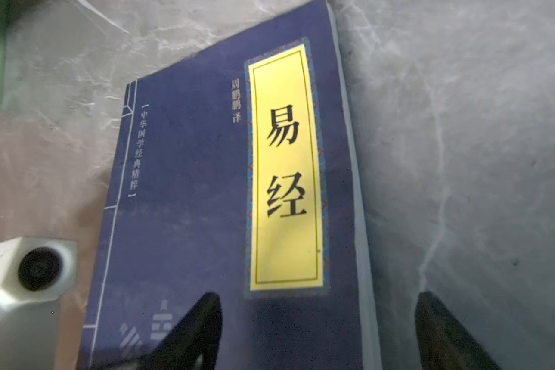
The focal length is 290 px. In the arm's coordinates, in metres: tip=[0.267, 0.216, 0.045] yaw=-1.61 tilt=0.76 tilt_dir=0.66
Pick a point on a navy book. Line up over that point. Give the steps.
Navy book: pixel (227, 182)
Where the gripper would land: (323, 300)
Offset right in the picture ≈ -0.051 m
Offset up in the picture ≈ 0.037 m
Picture right, in the arm's axes = (cos(yaw), sin(yaw)) = (cos(-1.61), sin(-1.61)) = (-0.039, -0.999)
Picture up, in the arm's axes = (-sin(yaw), cos(yaw)) = (0.999, -0.039)
Move = offset right * picture right + offset up * picture up = -0.051 * (-0.039, -0.999) + 0.037 * (0.999, -0.039) = (0.039, 0.050) m
New position = tip + move = (0.267, 0.216) + (0.039, 0.050) = (0.306, 0.266) m
Length of the move = sqrt(0.039^2 + 0.050^2) = 0.063 m
Already lined up (within 0.02 m)? 0.063 >= 0.02, so no
